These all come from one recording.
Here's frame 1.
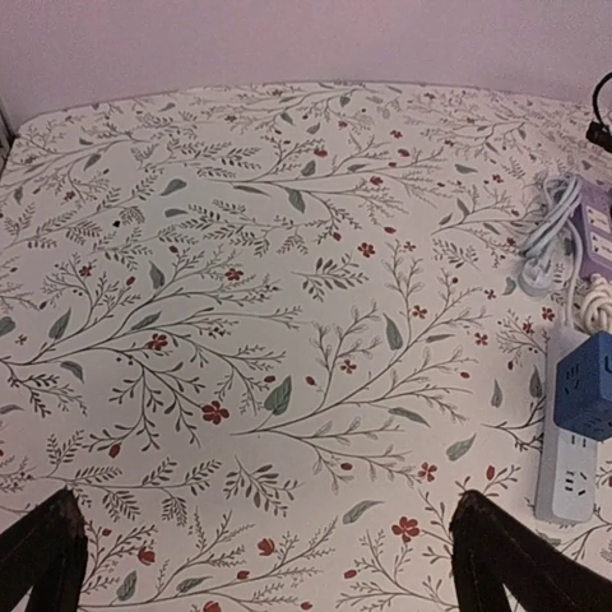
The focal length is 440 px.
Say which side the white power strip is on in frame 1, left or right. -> right
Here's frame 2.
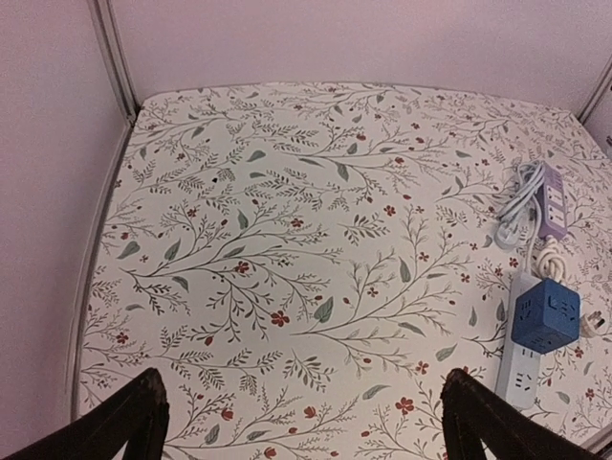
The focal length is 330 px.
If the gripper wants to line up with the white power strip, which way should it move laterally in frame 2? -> right
